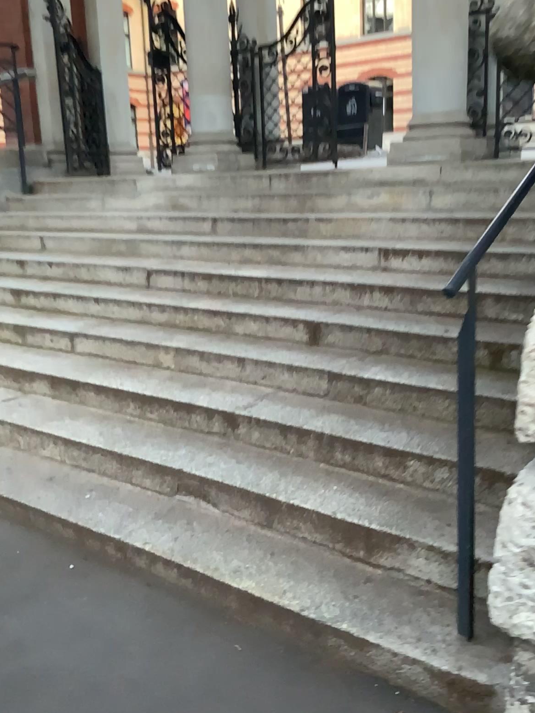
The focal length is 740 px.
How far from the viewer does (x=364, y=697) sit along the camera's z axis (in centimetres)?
208

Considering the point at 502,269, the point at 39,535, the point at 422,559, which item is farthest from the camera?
the point at 502,269

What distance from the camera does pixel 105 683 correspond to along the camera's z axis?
6.97 ft

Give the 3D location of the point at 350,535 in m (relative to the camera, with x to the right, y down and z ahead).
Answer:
(0.28, 0.61, 2.55)

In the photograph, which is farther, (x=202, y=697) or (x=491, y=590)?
(x=202, y=697)

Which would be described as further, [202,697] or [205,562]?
[205,562]

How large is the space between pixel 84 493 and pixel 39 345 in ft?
5.00

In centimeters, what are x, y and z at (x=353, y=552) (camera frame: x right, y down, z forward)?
(29, 65, 249)

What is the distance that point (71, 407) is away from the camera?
12.0ft

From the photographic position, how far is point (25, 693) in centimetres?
209

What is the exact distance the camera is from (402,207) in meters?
4.54

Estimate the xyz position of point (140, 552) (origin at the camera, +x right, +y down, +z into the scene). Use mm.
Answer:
(-454, 697, 2664)

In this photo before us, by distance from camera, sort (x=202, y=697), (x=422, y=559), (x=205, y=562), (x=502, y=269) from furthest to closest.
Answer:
(x=502, y=269), (x=205, y=562), (x=422, y=559), (x=202, y=697)

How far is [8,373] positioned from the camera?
418 centimetres

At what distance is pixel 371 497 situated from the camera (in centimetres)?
262

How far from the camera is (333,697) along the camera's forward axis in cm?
208

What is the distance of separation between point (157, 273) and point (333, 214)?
1.19 m

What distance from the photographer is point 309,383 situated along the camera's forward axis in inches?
131

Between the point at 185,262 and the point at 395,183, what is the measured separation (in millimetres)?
1525

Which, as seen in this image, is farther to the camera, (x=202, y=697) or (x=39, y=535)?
(x=39, y=535)

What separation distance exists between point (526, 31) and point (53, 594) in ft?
7.21

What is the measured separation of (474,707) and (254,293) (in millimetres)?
2546

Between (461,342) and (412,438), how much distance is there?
54 cm
